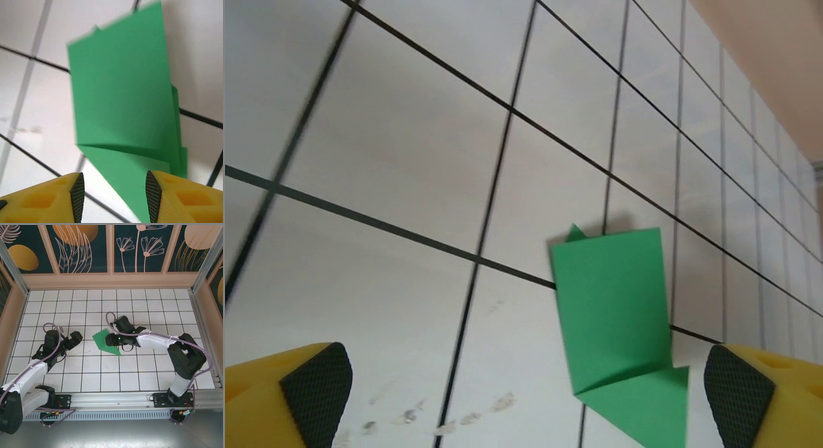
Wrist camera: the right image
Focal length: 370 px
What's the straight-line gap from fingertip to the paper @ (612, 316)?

about 180 millimetres

